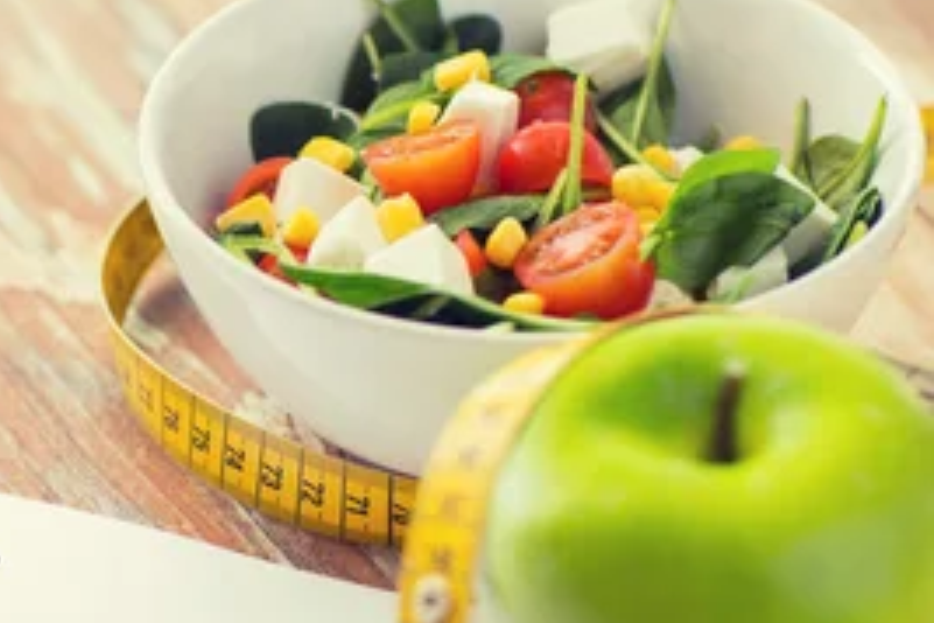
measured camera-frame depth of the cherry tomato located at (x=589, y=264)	85.0 centimetres.
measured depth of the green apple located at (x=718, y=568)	74.1 centimetres.
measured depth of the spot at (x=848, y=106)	88.8 centimetres.
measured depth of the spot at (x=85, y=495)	89.3 centimetres.
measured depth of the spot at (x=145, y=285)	96.5 centimetres.
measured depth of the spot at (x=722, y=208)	85.1 centimetres.
